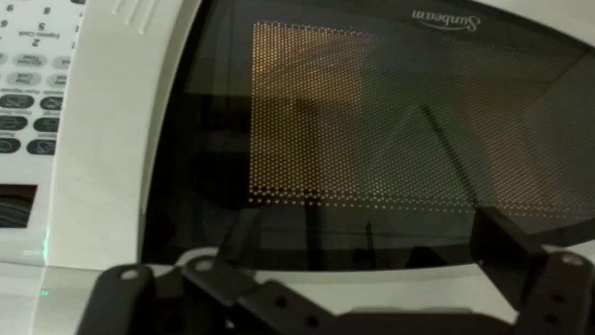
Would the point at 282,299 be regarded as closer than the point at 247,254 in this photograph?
Yes

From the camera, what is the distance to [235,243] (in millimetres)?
125

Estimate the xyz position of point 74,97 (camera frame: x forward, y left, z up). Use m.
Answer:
(0.144, 0.081, 0.025)

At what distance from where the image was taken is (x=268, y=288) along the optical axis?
3.71 inches

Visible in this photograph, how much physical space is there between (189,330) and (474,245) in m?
0.112

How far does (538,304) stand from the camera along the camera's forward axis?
0.296 ft

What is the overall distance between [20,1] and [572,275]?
10.77 inches

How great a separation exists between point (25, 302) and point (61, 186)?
50 mm

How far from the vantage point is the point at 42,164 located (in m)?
0.174

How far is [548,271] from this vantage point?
108 millimetres

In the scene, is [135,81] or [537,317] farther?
[135,81]

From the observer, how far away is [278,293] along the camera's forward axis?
92mm

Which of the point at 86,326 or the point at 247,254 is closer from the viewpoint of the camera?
the point at 86,326

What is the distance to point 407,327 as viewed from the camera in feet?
0.298

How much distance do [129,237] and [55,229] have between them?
2.6 cm

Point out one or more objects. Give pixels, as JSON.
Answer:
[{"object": "microwave door", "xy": [372, 121]}]

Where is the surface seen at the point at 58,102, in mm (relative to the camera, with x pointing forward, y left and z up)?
(189, 114, 31)

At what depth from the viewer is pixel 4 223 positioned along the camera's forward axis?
0.527 ft
